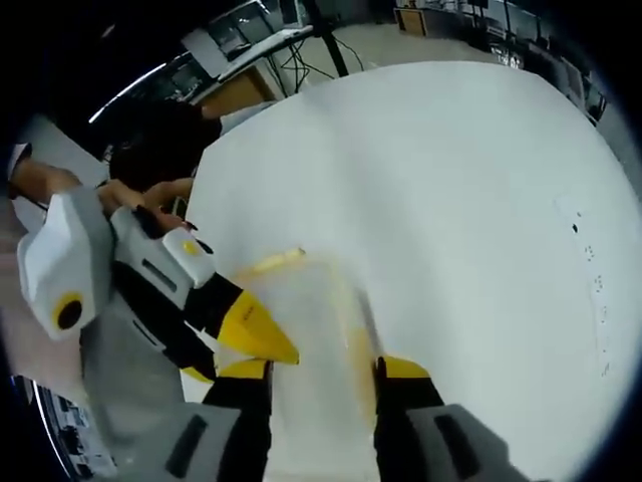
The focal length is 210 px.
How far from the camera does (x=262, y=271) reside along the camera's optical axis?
23.5 cm

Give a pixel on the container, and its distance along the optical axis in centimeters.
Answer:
[307, 340], 19.1 centimeters

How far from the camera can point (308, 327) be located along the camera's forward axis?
0.195 m

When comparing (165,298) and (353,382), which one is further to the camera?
(353,382)

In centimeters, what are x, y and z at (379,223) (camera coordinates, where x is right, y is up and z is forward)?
(5.8, 3.5, 20.6)

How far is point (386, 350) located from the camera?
165mm

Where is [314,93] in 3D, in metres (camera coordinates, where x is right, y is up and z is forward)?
(-0.016, 0.351, 0.353)

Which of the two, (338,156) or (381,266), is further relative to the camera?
(338,156)

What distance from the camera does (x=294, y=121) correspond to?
0.330 metres

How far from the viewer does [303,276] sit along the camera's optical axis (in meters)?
0.215

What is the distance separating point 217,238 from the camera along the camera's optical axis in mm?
285

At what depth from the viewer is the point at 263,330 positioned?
94 millimetres

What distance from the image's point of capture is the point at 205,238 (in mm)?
297

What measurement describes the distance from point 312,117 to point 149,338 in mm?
385

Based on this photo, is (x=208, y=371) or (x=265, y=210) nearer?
(x=208, y=371)

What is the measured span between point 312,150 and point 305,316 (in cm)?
22.7

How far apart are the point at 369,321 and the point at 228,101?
1.867m

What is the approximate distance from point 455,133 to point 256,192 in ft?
0.987
